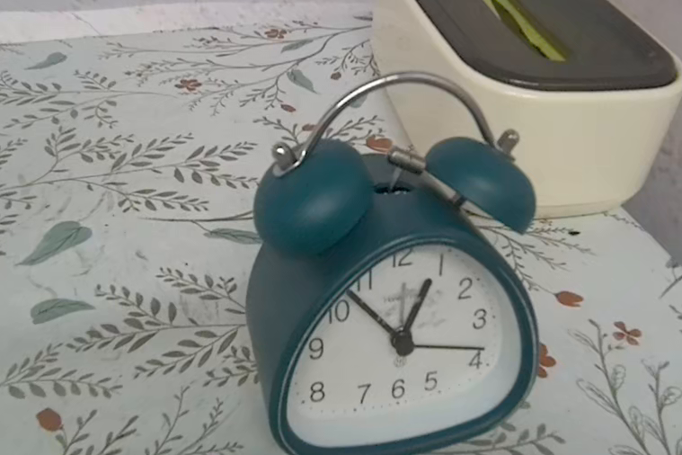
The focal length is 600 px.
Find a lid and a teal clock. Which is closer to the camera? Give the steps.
Lid: at (528, 25), depth ~ 33.2 cm
Teal clock: at (391, 321), depth ~ 18.8 cm
Comparison: 18.8 < 33.2
Closer to the camera: teal clock
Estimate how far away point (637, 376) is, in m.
0.245
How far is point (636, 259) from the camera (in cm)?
29.3
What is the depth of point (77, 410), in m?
0.214
